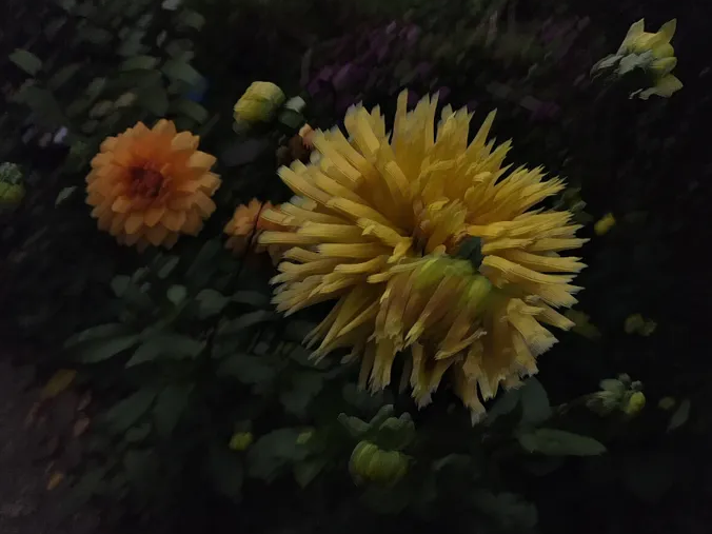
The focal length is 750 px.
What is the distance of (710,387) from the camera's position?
0.74 metres

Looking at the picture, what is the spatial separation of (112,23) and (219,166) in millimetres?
224

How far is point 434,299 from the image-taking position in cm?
43

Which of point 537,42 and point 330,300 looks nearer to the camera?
point 330,300

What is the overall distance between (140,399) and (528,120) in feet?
1.52

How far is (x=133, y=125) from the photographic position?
789mm

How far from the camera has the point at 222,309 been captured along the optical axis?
68cm

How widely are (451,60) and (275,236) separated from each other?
36 cm

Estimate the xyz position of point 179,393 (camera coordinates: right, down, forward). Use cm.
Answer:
(-15, 11, 64)

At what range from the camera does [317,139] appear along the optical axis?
50cm

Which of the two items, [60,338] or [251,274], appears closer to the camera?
[251,274]

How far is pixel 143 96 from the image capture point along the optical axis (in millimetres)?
795

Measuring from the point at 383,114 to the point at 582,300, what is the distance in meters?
0.28

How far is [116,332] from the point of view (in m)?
0.68

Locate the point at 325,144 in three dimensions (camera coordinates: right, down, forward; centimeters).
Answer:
(-2, -8, 49)

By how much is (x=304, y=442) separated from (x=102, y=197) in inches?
11.2

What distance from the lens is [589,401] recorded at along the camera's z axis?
591 mm

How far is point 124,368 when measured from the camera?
2.44 feet

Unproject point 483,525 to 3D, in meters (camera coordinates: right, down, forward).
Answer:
(0.11, 0.22, 0.62)

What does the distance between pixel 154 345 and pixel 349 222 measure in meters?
0.25

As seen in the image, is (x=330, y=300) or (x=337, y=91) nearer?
(x=330, y=300)
